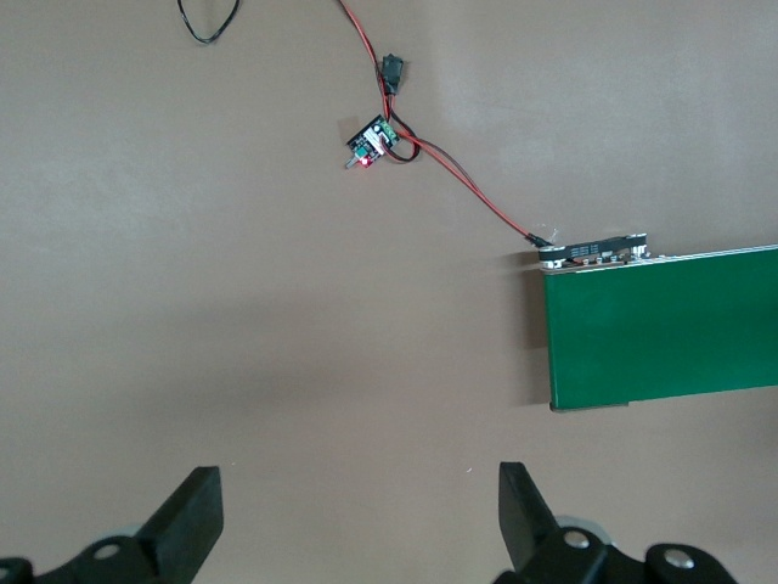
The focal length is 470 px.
Query: How far ahead of the fingertips, along the gripper's axis, is the little circuit board near (373, 141) in cm?
Result: 36.8cm.
Query: How far do you have to raise or lower the gripper, in its own frame, to point straight at the little circuit board near (373, 141) in cm?
Result: Up: 20.0cm.
